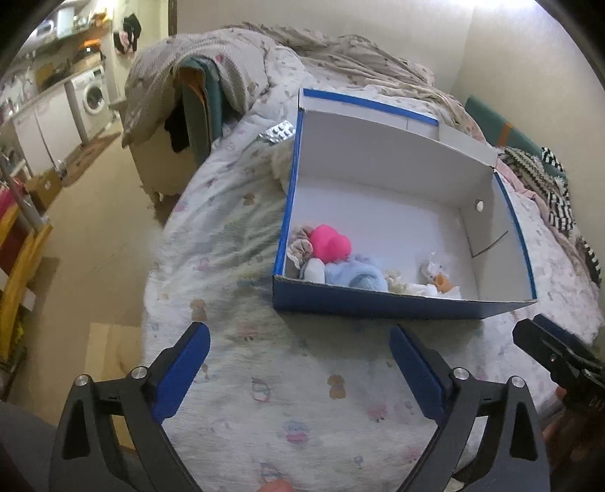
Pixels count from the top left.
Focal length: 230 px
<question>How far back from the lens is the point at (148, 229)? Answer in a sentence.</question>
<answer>The camera depth at the point at (148, 229) is 916 millimetres.</answer>
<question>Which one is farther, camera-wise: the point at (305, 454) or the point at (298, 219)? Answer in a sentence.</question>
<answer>In this photo, of the point at (305, 454) and the point at (298, 219), the more distant one is the point at (298, 219).</answer>
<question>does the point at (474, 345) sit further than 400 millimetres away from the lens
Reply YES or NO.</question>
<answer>NO</answer>
